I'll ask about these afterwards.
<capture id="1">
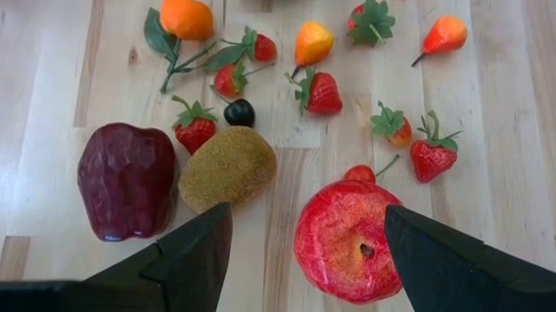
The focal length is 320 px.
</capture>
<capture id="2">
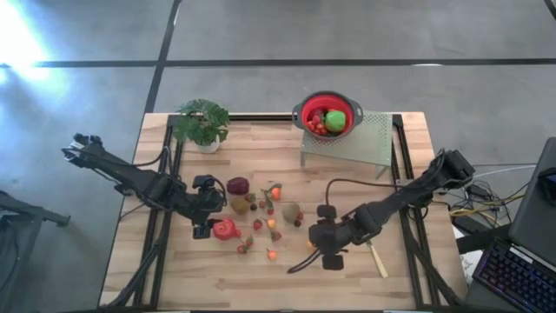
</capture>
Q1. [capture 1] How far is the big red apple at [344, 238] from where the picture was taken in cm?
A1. 18.2 cm

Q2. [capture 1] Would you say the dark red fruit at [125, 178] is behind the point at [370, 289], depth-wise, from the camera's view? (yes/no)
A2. yes

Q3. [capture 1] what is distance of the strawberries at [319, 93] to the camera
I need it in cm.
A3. 24.4 cm

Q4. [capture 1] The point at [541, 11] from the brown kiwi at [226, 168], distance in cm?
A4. 30.3 cm

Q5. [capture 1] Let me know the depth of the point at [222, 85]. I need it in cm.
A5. 26.7 cm

